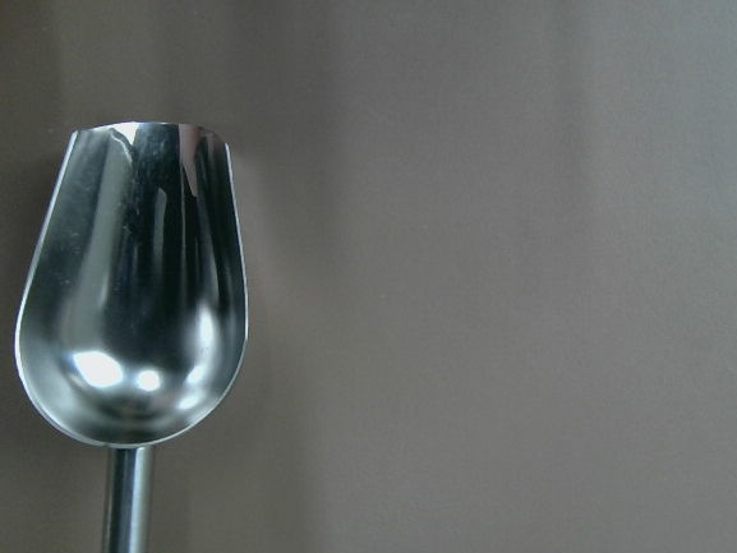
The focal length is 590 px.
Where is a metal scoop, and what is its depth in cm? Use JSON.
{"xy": [132, 322], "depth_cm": 26.8}
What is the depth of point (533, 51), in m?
0.29
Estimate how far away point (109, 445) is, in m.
0.25
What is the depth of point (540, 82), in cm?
29.1
